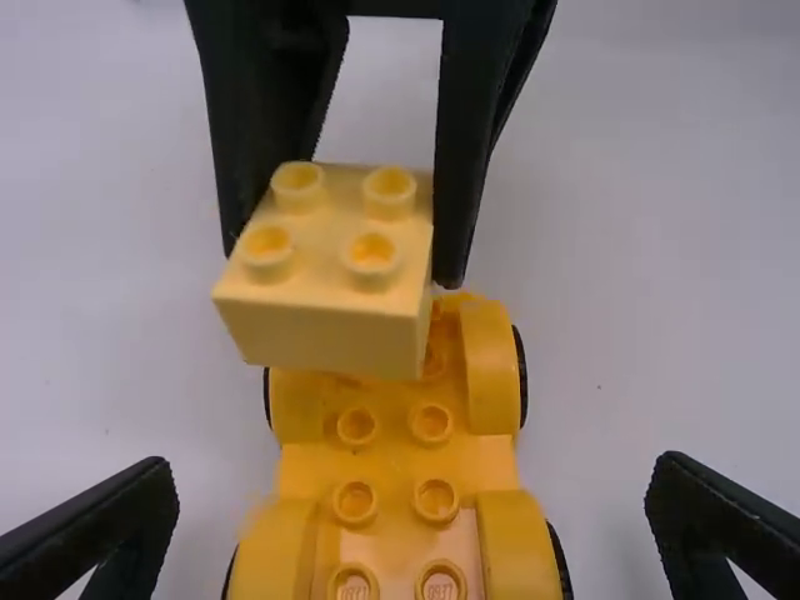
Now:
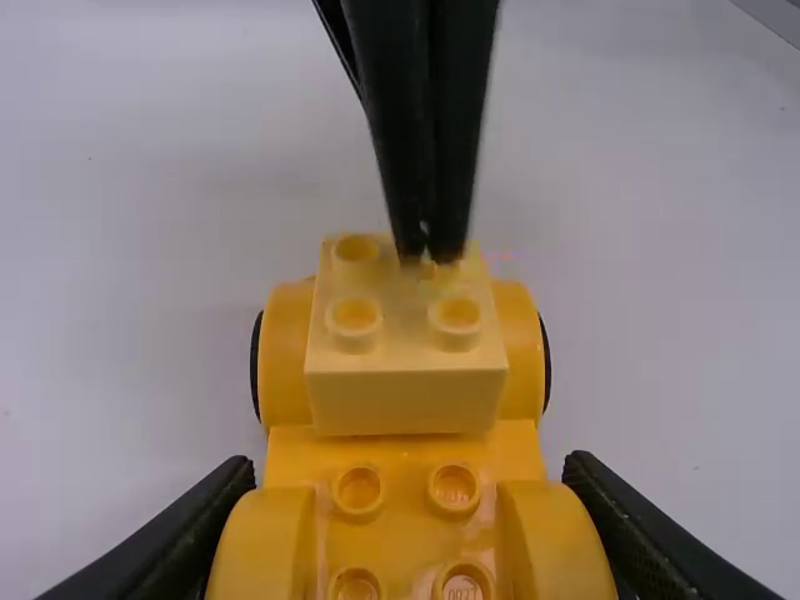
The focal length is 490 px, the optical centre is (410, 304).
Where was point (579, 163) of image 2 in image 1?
[620, 169]
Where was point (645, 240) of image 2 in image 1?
[687, 247]
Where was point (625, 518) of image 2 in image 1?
on the gripper
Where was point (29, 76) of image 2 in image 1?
[102, 110]
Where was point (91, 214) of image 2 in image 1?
[173, 243]
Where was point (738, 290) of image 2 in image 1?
[780, 296]
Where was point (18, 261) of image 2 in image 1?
[117, 291]
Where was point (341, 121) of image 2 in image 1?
[389, 138]
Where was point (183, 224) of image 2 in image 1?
hidden
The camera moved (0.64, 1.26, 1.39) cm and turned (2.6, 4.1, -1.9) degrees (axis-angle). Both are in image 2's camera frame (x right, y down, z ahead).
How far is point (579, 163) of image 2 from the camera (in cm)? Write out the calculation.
Match in image 1: (620, 169)
Lens distortion: small
Corrected for the turn = (620, 169) rotated by (-2.6, -4.1, 1.9) degrees = (581, 202)
Disparity in y = 202 - 163 = 39 px
Pixels from centre = 202 - 304 = -102 px
Depth = (focal length * move down - pixels from centre * move ahead) / disparity = (490 * 1.26 - (-102) * 1.39) / 39 = (617.4 - (-141.78)) / 39 = 759.18 / 39 = 19.5 cm
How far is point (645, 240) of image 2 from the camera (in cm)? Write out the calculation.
Match in image 1: (687, 247)
Lens distortion: small
Corrected for the turn = (687, 247) rotated by (-2.6, -4.1, 1.9) degrees = (643, 279)
Disparity in y = 279 - 240 = 39 px
Pixels from centre = 279 - 304 = -25 px
Depth = (focal length * move down - pixels from centre * move ahead) / disparity = (490 * 1.26 - (-25) * 1.39) / 39 = (617.4 - (-34.75)) / 39 = 652.15 / 39 = 16.7 cm
